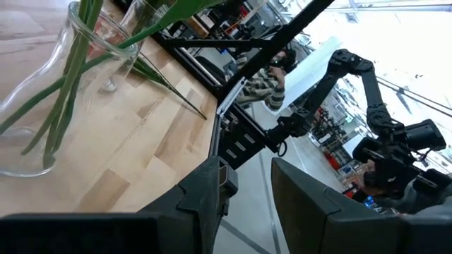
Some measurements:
Would lining up on the vase near (22, 165) mean heading right? True or false? false
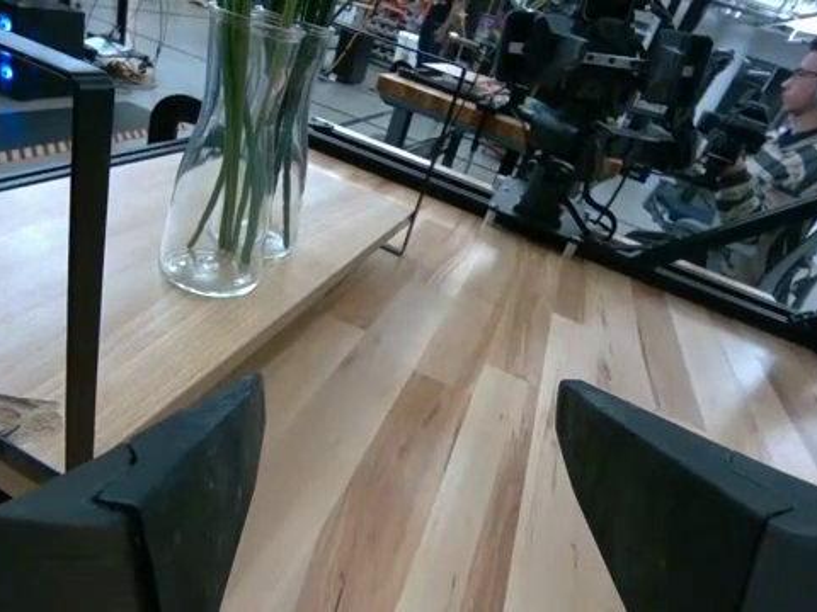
Would lining up on the vase near (223, 187) mean heading right? True or false? false
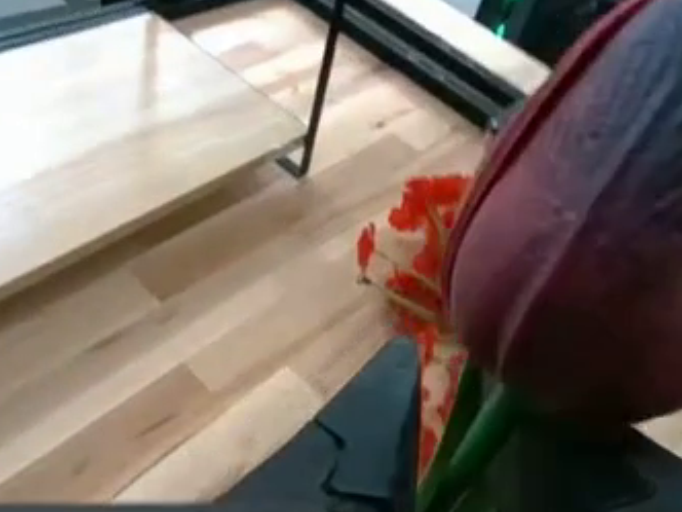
Would lining up on the red tulip near (623, 233) mean heading right? True or false? true
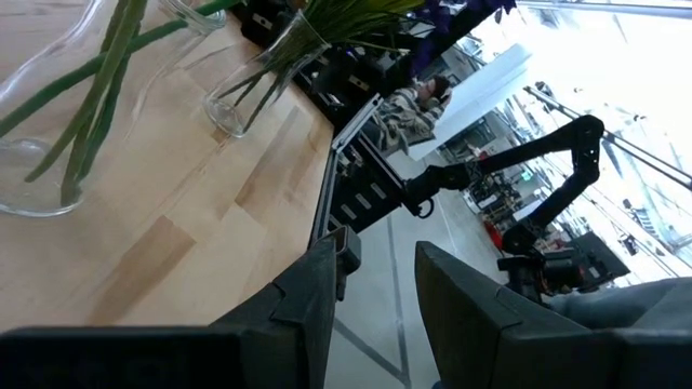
Would lining up on the vase near (39, 193) mean heading right? True or false? false
